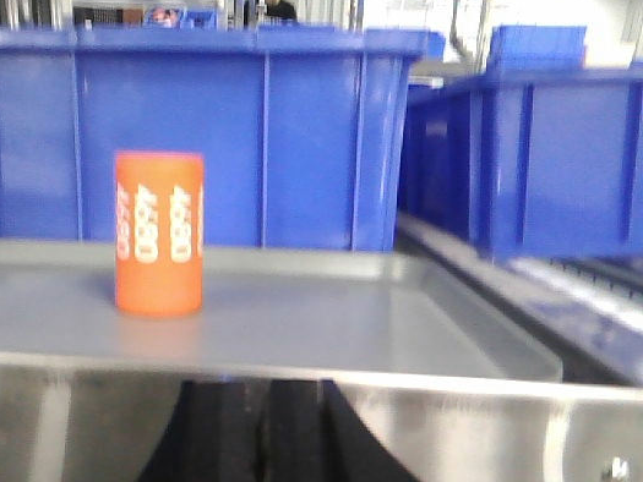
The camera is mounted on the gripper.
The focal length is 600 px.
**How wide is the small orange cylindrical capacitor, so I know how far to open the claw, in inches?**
1.8

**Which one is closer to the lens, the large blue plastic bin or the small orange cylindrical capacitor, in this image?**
small orange cylindrical capacitor

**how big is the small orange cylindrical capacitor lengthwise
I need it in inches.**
3.3

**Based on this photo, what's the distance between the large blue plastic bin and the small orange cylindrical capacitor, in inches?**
6.3

